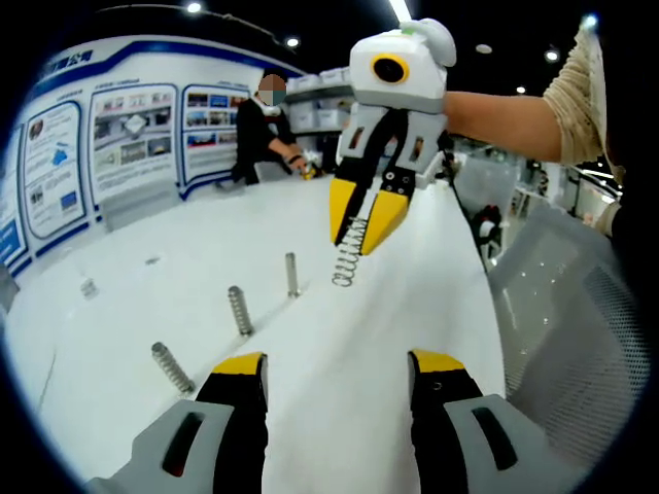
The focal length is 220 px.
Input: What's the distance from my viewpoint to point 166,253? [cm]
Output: It's 38.2 cm away.
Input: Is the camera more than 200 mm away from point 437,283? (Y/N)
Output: Y.
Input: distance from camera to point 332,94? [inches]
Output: Roughly 88.0 in from the viewpoint.
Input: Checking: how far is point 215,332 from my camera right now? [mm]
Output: Maybe 205 mm.
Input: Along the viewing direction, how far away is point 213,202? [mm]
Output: 858 mm.
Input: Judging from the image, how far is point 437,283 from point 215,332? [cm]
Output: Straight line: 30.2 cm.
